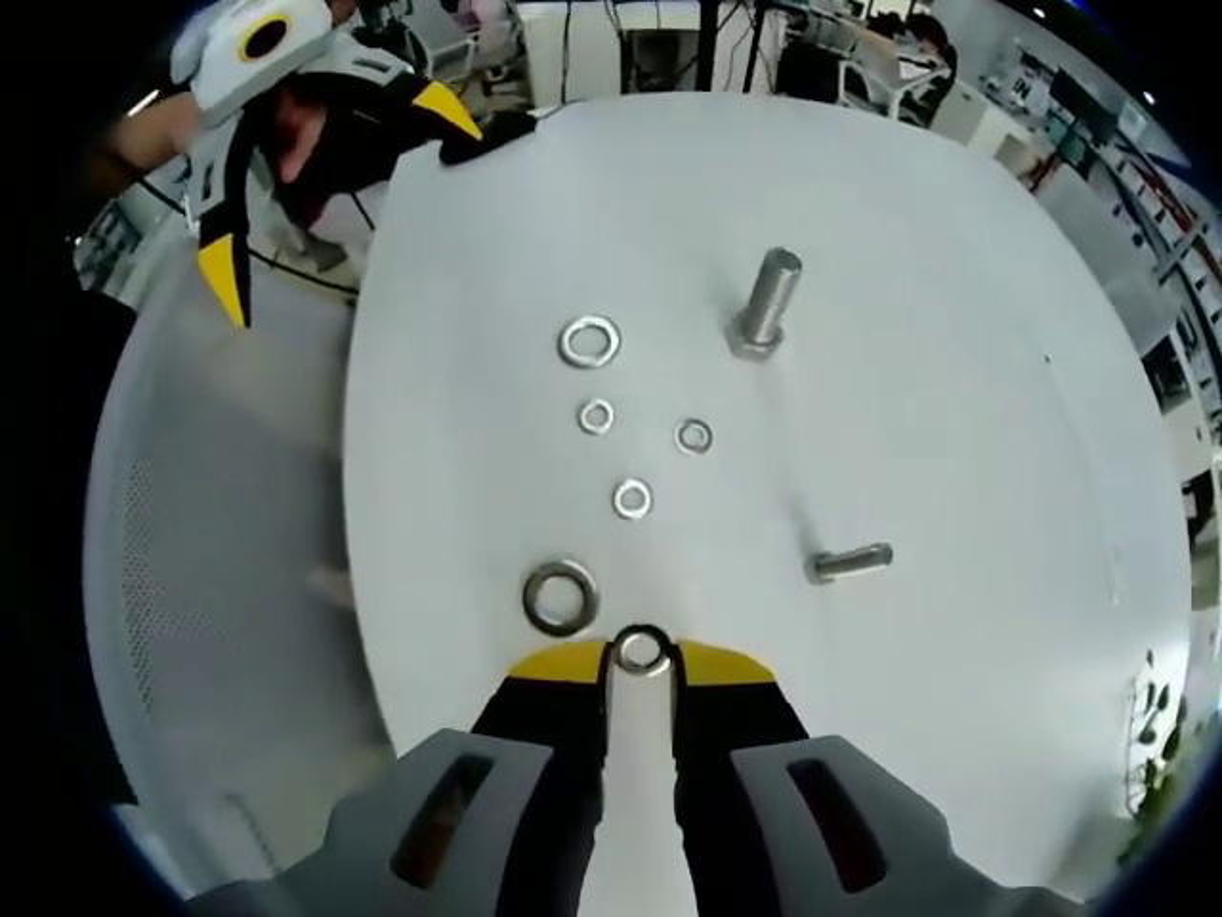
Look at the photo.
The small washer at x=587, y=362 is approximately 3.4 cm in width.
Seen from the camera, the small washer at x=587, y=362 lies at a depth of 21.2 cm.
